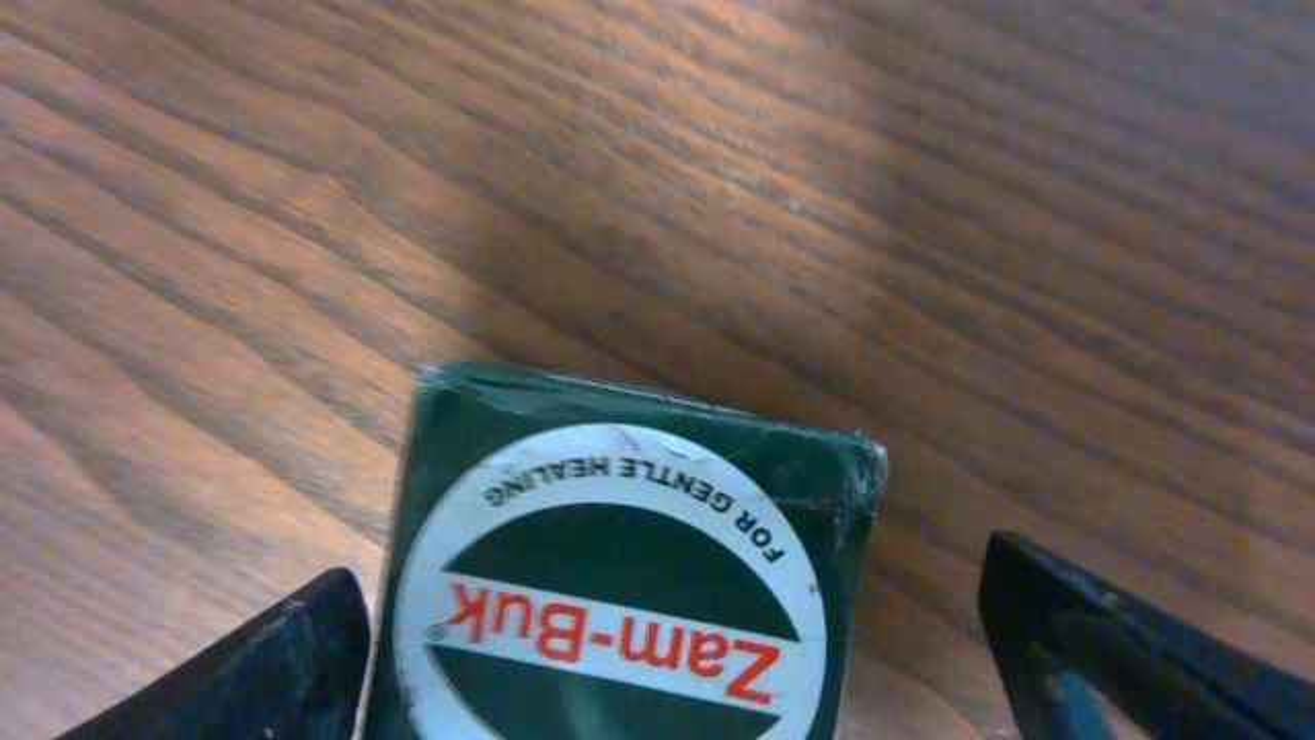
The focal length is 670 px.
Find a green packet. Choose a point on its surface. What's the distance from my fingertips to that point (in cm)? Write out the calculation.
Where the fingertips would meet: pixel (650, 612), depth ≈ 9.5 cm
Green packet: pixel (631, 531), depth ≈ 8.5 cm
Forward = object depth - fingertip depth = 8.5 - 9.5 = -1.0 cm
Right of the fingertips ≈ -0.2 cm
Down from the fingertips ≈ -1.4 cm
Total distance = √(forward² + right² + down²) = √((-1.0)² + (-0.2)² + (-1.4)²) = 1.7 cm
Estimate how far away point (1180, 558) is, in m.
0.107
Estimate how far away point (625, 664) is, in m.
0.085
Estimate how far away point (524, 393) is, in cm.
8.9
